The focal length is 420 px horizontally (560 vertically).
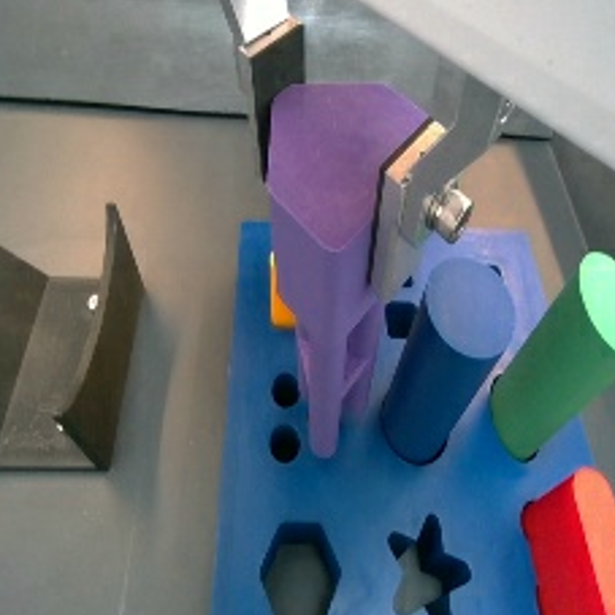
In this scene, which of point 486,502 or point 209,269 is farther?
point 209,269

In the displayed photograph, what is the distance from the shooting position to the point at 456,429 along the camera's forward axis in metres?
0.27

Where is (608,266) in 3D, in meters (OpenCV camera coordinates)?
(0.143, -0.015, 0.198)

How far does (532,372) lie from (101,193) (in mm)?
377

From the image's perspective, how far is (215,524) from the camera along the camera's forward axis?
0.28 metres

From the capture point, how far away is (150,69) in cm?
44.0

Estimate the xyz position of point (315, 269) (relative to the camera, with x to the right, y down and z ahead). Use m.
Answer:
(0.003, -0.009, 0.129)

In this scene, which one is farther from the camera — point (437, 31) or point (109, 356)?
point (109, 356)

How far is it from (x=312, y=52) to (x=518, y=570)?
1.277 feet

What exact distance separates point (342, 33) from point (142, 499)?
378 mm

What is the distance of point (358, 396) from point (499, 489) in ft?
0.32

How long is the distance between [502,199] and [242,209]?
260 mm

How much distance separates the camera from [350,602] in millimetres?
225

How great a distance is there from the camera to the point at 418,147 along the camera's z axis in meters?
0.12

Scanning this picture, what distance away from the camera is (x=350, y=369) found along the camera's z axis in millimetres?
214

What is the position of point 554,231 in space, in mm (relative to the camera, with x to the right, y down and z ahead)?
(242, -56, 407)

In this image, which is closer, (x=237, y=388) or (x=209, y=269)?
(x=237, y=388)

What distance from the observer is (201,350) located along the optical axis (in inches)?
13.31

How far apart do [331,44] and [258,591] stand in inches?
15.30

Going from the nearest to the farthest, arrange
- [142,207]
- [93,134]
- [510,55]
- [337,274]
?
[510,55] → [337,274] → [142,207] → [93,134]

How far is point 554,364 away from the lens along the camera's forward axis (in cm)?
21.1

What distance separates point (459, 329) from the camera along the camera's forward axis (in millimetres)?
180

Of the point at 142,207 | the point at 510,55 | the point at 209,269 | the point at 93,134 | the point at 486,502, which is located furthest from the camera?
the point at 93,134
